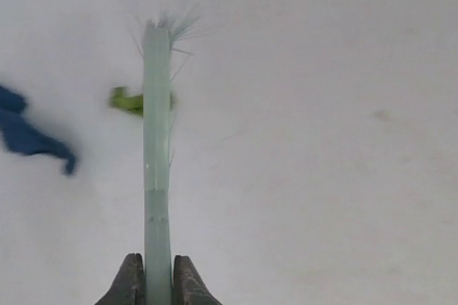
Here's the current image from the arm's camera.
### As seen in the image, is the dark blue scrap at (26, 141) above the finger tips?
Yes.

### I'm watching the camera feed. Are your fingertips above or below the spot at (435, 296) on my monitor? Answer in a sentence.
The fingertips appear above the spot at (435, 296) in the picture.

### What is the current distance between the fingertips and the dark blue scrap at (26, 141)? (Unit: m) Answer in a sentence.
The distance from the fingertips to the dark blue scrap at (26, 141) is 0.367 meters.

